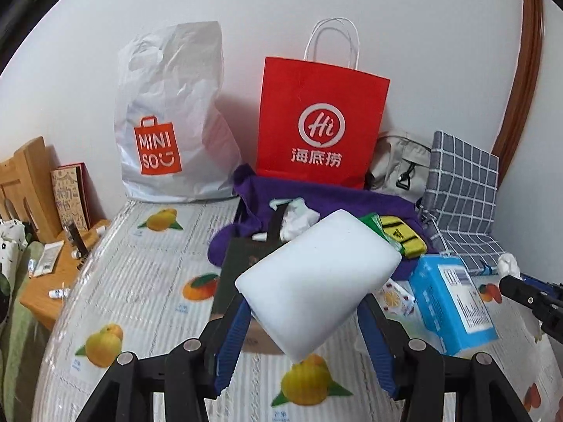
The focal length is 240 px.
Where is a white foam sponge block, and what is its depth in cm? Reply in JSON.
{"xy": [304, 289], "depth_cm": 11.2}
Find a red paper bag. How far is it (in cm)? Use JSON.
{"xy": [322, 113], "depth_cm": 38.4}
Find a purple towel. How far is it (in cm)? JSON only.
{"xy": [256, 191], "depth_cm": 45.1}
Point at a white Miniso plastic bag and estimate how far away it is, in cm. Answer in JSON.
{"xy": [176, 145], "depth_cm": 31.3}
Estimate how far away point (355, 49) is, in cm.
39.3
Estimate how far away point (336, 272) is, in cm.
11.7
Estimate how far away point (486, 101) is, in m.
0.455
